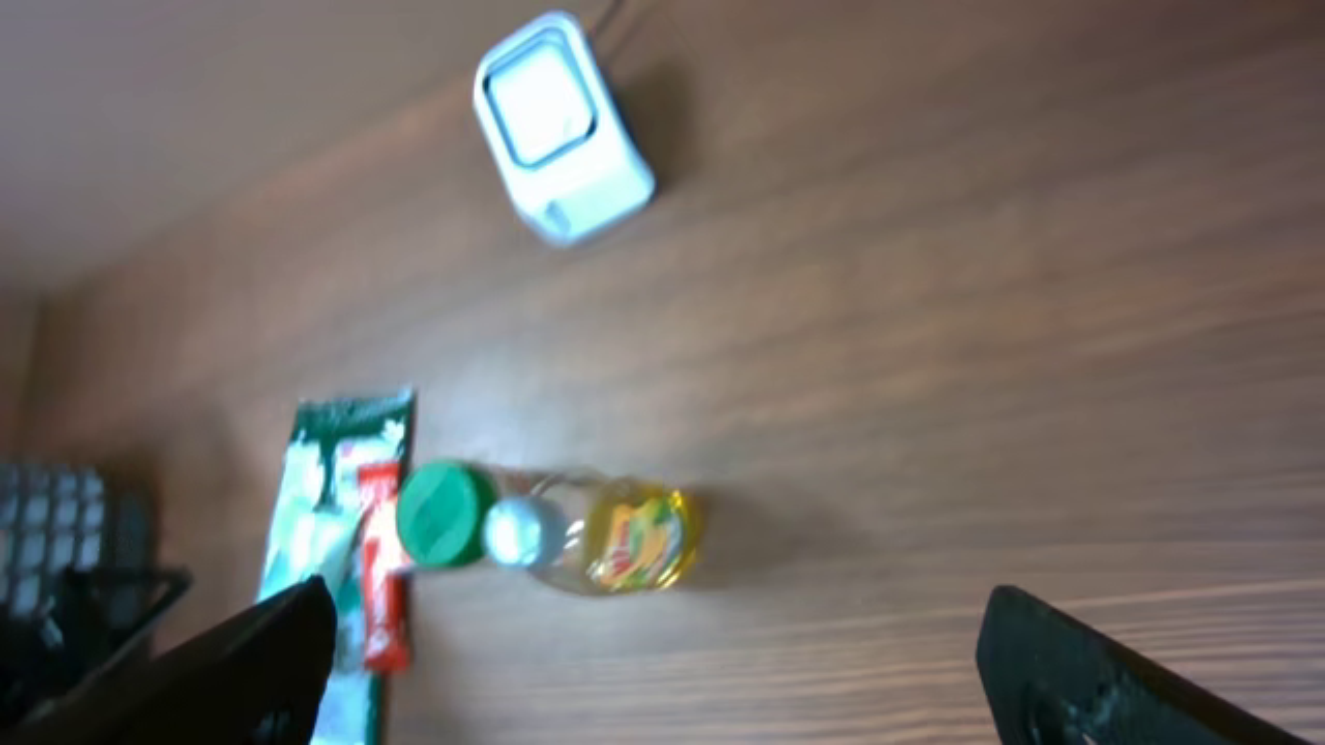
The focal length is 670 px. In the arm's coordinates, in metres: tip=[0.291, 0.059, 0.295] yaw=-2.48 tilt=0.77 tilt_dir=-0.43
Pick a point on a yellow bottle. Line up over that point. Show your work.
Yellow bottle: pixel (601, 534)
Spot straight below the gripper: (888, 556)
Error right in the picture ≈ -0.117 m
Error up in the picture ≈ 0.011 m
Picture right, in the arm's axes = (cos(yaw), sin(yaw)) = (cos(-2.48), sin(-2.48)) = (-0.789, -0.614)
Picture up, in the arm's axes = (-sin(yaw), cos(yaw)) = (0.614, -0.789)
Move = error right * picture right + error up * picture up = -0.117 * (-0.789, -0.614) + 0.011 * (0.614, -0.789) = (0.099, 0.063) m
Goal = tip + move = (0.291, 0.059) + (0.099, 0.063) = (0.390, 0.122) m
Distance to move = sqrt(0.099^2 + 0.063^2) = 0.117 m
Already lined up (within 0.02 m)? 0.117 >= 0.02, so no
